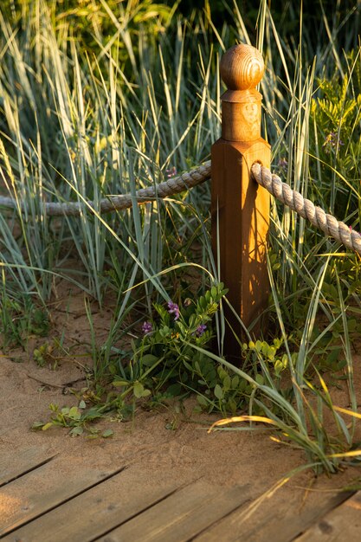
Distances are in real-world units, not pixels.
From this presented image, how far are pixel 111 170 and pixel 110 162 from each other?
0.11 ft

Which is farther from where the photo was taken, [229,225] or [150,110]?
[150,110]

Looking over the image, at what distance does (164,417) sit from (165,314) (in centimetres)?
30

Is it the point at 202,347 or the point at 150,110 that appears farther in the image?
the point at 150,110

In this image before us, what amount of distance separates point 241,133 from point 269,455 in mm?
868

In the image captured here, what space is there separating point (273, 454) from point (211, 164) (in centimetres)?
82

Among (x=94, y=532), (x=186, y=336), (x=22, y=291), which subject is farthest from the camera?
(x=22, y=291)

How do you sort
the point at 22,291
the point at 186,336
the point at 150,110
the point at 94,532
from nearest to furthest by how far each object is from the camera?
the point at 94,532 < the point at 186,336 < the point at 22,291 < the point at 150,110

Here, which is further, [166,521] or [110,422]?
[110,422]

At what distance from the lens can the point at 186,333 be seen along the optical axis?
2139 millimetres

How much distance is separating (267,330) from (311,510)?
0.68m

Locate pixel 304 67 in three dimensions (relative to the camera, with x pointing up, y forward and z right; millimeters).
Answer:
(1049, 3857, 637)

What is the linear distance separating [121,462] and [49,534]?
30cm

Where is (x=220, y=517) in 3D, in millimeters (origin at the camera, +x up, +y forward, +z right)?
(-583, 1774, 94)

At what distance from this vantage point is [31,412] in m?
2.27

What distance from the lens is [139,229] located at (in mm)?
2344

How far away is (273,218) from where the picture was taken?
2.30 metres

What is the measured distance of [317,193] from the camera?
8.45 ft

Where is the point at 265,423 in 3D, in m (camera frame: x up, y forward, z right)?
(-0.42, 2.07, 0.23)

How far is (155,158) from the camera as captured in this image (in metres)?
2.87

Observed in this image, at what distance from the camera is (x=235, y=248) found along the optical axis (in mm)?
2160

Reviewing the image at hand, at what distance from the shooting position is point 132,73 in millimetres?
4055

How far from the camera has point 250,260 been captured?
2170mm
